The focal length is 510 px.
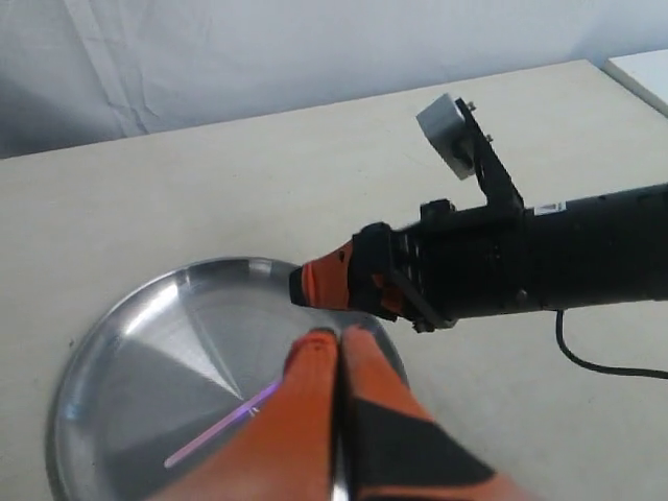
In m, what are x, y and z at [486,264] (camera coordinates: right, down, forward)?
(0.073, 0.018, 0.242)

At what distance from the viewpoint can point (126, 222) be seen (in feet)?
1.70

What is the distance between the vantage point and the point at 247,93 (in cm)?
68.8

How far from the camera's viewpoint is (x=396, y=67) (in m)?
0.77

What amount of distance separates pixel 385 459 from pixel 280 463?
0.01 metres

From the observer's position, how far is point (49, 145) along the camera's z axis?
2.021 ft

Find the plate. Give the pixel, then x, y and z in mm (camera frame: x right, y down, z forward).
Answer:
[115,318], at (-182, 77, 433)

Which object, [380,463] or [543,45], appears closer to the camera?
[380,463]

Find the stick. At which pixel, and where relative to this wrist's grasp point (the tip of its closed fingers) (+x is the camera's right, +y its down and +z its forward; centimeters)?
(213, 430), offset (-9.2, 12.2, 27.3)

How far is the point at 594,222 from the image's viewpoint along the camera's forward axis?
0.22 meters

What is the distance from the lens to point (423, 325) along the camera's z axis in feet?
0.90

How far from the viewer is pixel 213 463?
0.07 m

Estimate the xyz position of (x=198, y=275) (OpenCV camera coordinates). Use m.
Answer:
(-0.124, 0.045, 0.479)

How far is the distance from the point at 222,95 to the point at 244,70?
0.04 metres

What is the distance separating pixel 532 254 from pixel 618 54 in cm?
92.1

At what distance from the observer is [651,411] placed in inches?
17.49

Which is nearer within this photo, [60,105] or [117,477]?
[117,477]

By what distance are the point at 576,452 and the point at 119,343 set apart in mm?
375

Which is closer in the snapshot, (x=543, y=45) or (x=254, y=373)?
(x=254, y=373)
